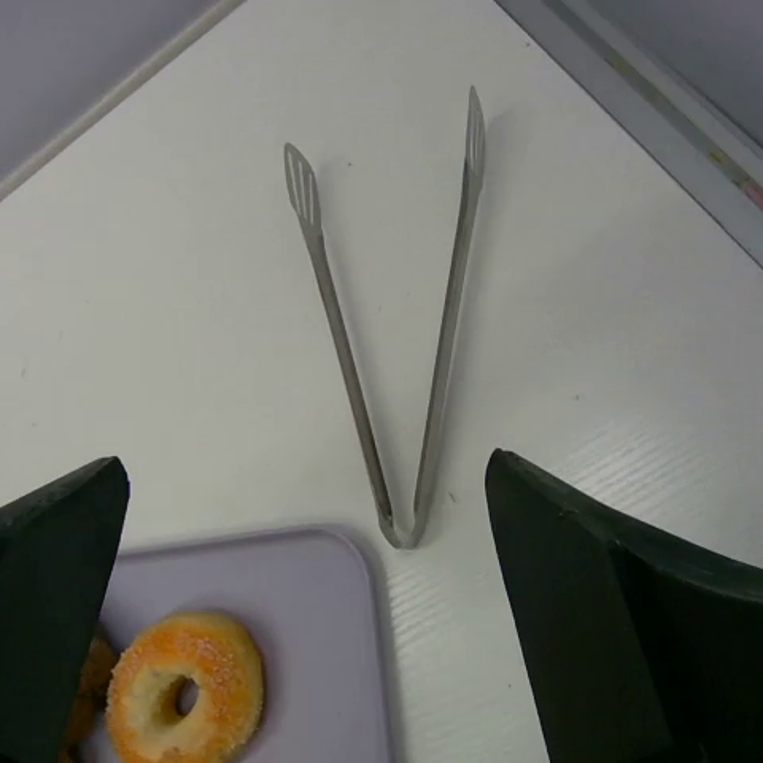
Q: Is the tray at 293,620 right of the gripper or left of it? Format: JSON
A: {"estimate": "left"}
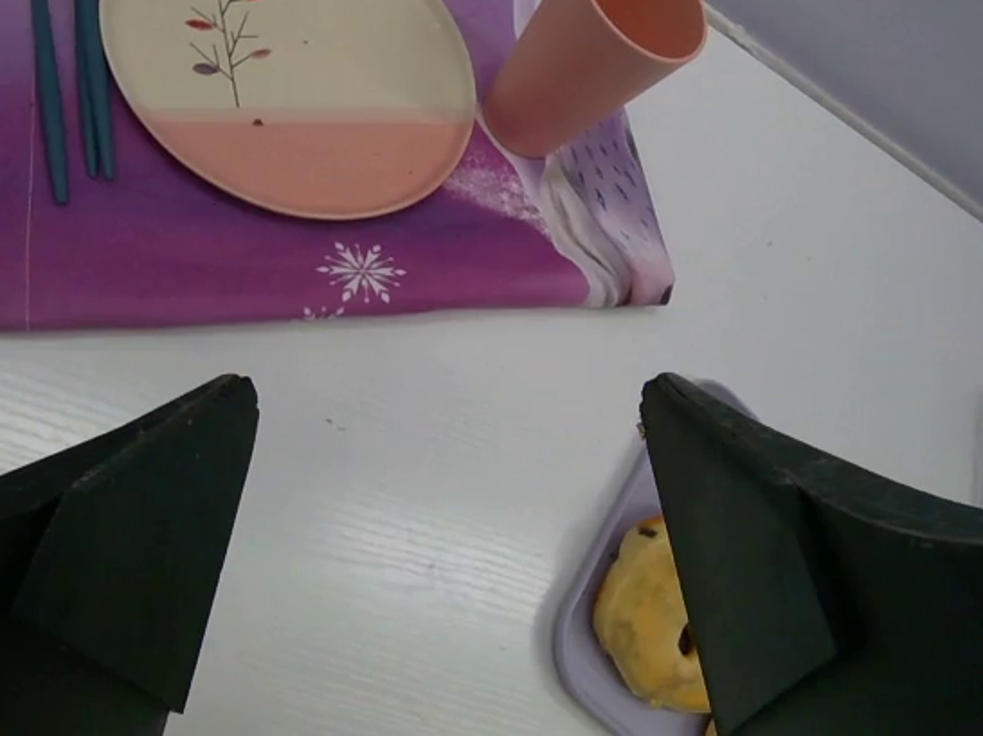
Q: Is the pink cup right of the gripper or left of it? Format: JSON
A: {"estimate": "right"}
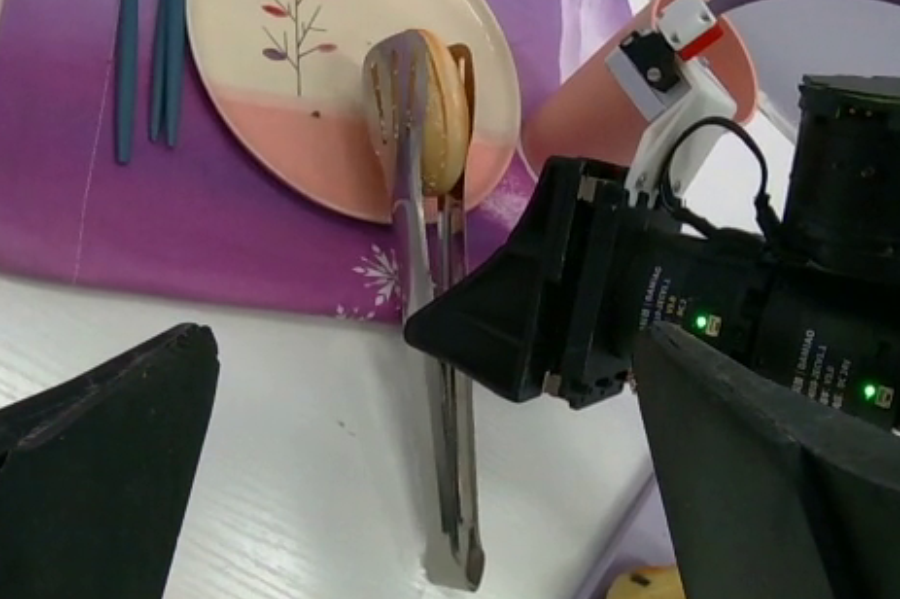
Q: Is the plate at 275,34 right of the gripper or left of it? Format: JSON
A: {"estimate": "left"}
